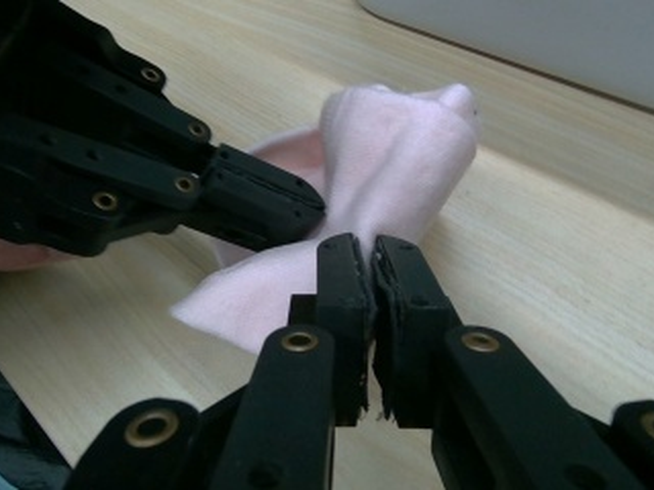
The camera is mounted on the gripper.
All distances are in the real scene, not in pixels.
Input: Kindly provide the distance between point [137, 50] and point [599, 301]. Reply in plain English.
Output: Taking depth into account, point [137, 50] and point [599, 301] are 0.251 metres apart.
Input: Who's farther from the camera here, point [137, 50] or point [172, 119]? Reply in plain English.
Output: As for point [137, 50] and point [172, 119], the farther away is point [137, 50].
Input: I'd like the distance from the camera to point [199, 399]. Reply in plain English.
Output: The range from the camera to point [199, 399] is 0.155 metres.
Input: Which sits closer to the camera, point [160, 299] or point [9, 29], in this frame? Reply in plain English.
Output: Checking point [160, 299] against point [9, 29], the one with less depth is point [9, 29].
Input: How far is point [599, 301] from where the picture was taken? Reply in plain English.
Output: From the look of it, point [599, 301] is 0.145 metres from the camera.
